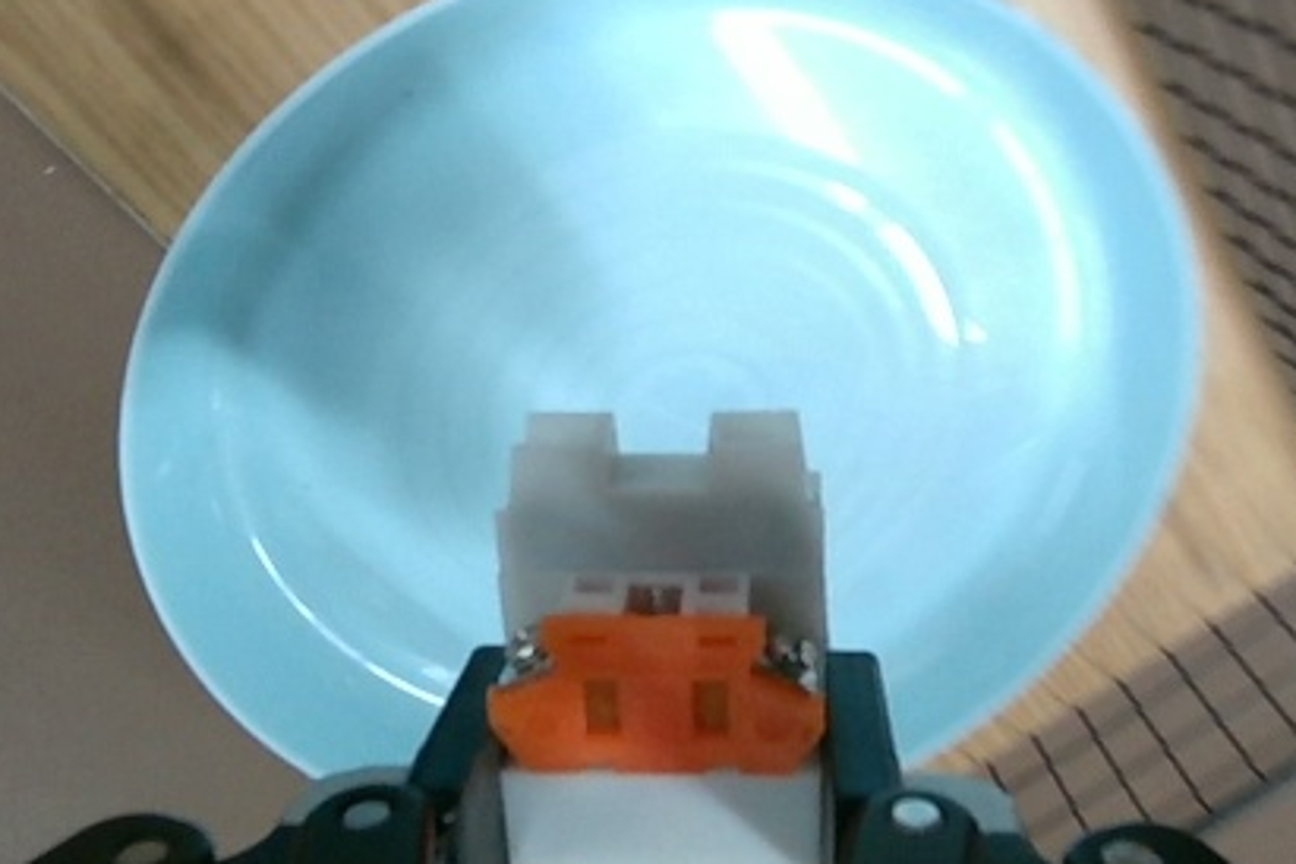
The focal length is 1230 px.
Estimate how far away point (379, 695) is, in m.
0.229
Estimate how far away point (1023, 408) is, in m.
0.233
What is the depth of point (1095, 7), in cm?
20.9
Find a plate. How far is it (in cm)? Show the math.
Position in the image: (651, 178)
Edge pixels: (131, 359), (1200, 336)
Span in the image = √((1200 - 131)² + (359 - 336)²) = 1069 px
Physical span ≈ 17.4 cm
Distance = focal length × physical span / span in the image = 1230 × 17.4 / 1069 = 20.0 cm
